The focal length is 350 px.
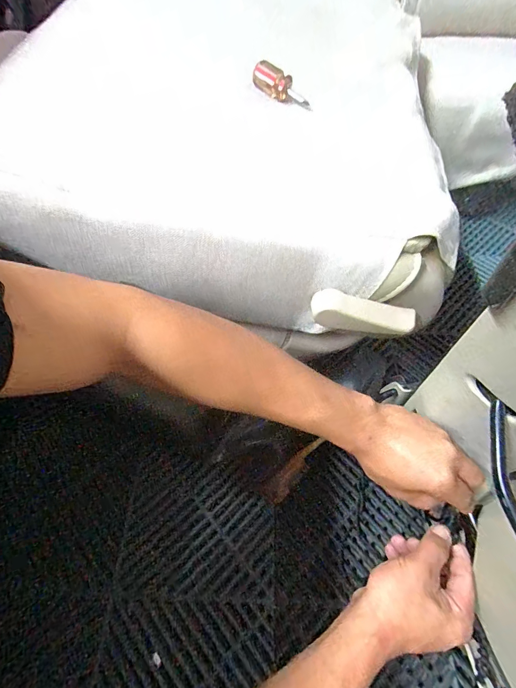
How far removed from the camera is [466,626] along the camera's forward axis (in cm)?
29.1

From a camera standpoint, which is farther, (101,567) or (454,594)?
(101,567)

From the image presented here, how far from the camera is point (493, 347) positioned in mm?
243

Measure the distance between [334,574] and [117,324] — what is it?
40.6 cm

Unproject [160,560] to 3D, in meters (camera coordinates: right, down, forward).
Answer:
(-0.121, 0.268, 0.428)

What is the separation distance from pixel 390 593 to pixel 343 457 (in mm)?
197

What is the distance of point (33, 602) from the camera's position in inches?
15.12

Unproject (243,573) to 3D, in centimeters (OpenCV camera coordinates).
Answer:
(-1.8, 28.3, 42.9)

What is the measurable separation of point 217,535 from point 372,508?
20.9 centimetres

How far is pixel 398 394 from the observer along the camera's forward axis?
413 millimetres

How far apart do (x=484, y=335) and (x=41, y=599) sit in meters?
0.52

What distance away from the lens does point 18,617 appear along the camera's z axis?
1.233 feet

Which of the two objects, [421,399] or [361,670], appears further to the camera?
[421,399]

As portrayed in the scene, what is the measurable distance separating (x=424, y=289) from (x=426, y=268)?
0.02 metres

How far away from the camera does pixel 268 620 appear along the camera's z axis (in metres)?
0.41

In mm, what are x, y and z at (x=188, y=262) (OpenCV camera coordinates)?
(-66, -78, 332)

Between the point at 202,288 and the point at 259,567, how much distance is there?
34.8 cm

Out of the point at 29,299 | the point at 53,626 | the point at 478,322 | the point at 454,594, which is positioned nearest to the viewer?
the point at 29,299

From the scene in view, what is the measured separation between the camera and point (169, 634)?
400 millimetres

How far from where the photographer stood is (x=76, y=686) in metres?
0.37

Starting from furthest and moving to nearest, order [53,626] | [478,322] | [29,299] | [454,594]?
[53,626], [454,594], [478,322], [29,299]

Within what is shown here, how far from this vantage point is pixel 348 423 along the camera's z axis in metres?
0.32
